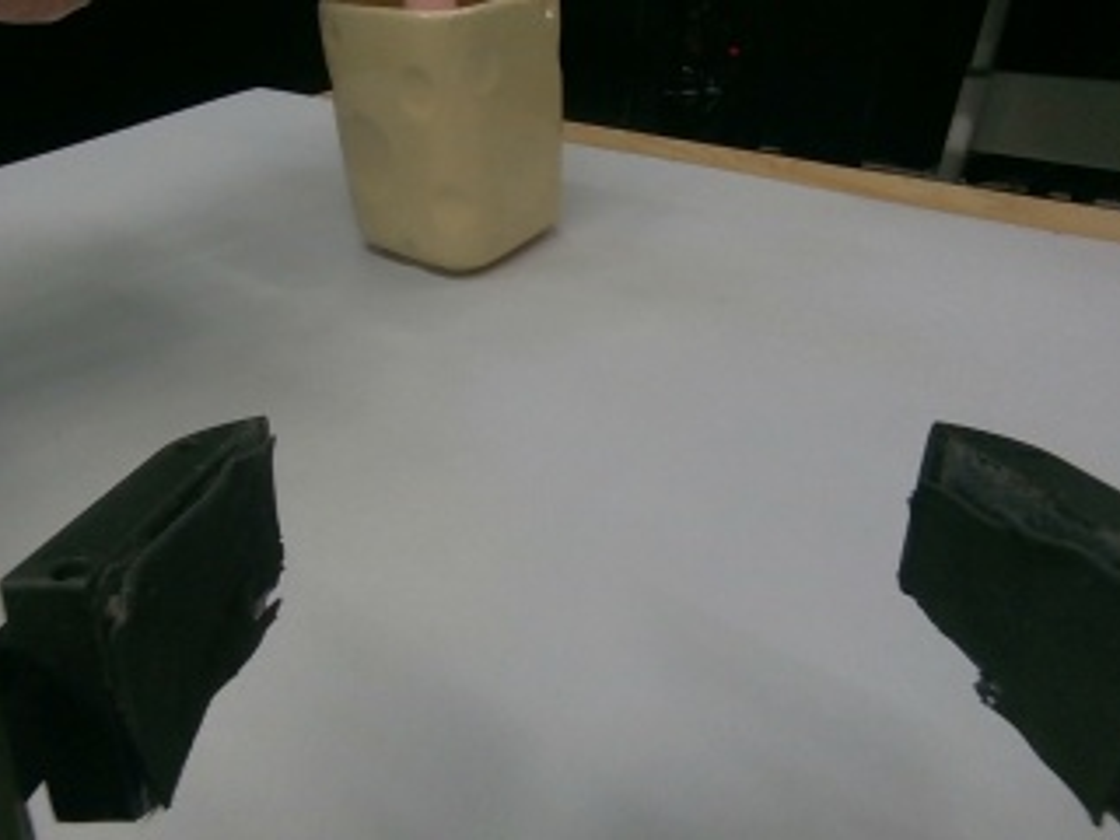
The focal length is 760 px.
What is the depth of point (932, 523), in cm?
8.7
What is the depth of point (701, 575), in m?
0.205
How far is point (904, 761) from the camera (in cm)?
16.2
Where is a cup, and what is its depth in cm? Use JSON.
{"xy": [449, 134], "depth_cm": 30.4}
